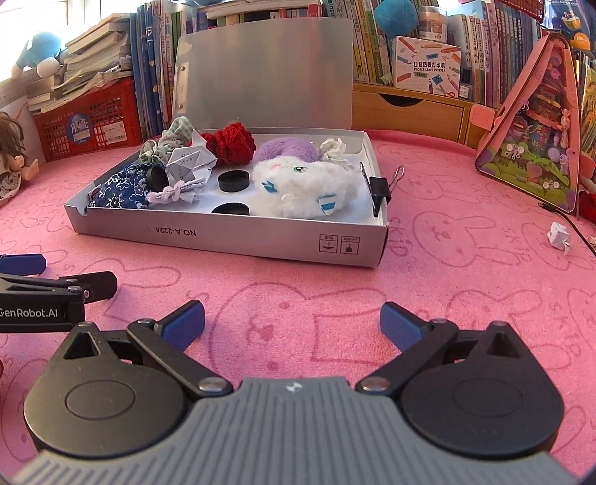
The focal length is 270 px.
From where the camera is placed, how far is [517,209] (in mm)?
255

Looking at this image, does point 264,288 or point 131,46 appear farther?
point 131,46

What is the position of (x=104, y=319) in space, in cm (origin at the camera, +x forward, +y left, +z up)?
(14.6, 12.6, -5.4)

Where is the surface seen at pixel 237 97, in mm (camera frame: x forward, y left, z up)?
(413, 96, 231)

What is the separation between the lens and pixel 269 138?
35.8 cm

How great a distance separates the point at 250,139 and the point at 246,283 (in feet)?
0.71

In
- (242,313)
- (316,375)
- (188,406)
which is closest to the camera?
(188,406)

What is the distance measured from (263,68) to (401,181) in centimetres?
28.7

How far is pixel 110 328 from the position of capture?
0.14 meters

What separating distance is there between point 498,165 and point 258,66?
39.9 cm

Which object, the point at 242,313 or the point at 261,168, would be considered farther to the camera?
the point at 261,168

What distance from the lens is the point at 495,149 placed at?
299 millimetres

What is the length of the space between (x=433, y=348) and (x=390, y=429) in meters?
0.04

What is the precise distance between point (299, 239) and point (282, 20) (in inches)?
15.54

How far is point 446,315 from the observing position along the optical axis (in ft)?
0.49

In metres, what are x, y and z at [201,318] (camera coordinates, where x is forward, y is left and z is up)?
(0.128, 0.046, -0.040)

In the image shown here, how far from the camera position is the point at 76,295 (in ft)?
0.34

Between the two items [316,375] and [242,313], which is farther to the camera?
[242,313]

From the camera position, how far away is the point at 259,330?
14.8 centimetres

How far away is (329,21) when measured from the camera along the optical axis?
0.34 meters

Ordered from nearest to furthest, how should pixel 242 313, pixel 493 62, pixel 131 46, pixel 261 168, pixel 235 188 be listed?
pixel 242 313 → pixel 261 168 → pixel 235 188 → pixel 493 62 → pixel 131 46

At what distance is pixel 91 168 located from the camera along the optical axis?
391 millimetres

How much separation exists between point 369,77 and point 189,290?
1.540 ft
